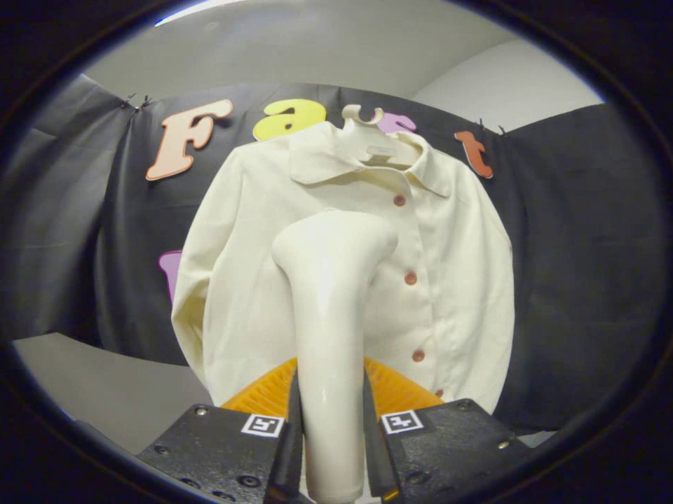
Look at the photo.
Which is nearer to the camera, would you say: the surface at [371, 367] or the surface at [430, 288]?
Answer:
The surface at [371, 367].
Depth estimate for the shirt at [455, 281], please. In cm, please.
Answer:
24.0 cm.
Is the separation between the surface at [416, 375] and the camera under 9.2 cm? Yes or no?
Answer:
No.
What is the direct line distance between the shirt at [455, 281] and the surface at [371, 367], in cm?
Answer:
17.5 cm.
